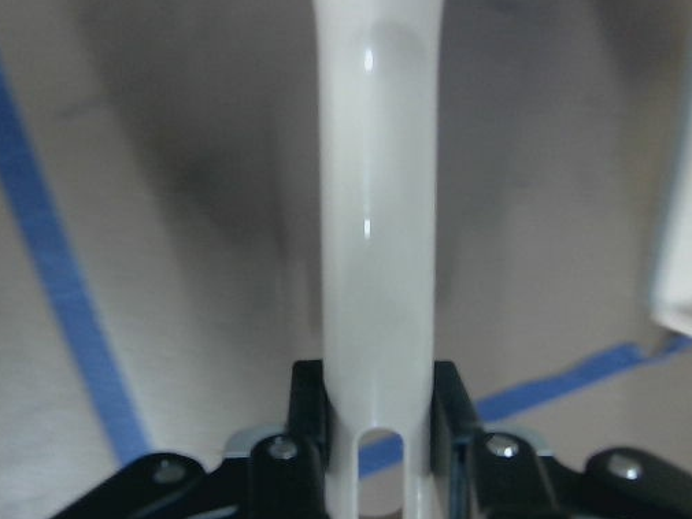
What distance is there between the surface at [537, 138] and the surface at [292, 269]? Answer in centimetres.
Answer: 7.8
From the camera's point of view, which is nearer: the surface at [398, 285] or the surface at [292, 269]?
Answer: surface at [398, 285]
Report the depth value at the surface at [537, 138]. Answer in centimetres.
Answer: 18.1
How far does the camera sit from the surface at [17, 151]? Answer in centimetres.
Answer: 14.9
